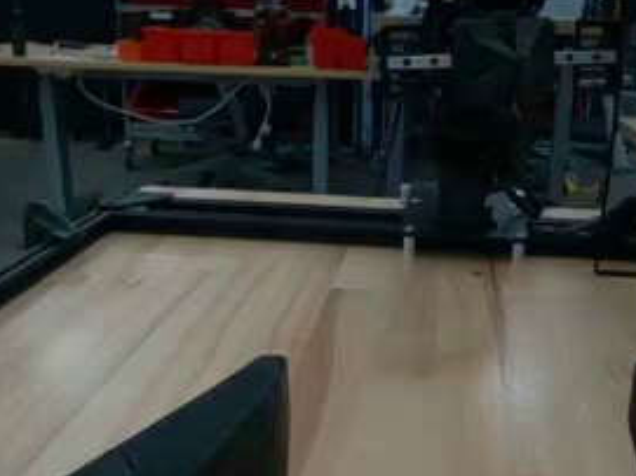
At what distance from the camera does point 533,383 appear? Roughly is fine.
52 cm.

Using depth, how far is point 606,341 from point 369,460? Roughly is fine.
26 cm.

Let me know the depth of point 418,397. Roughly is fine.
51 cm.

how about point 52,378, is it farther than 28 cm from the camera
Yes.

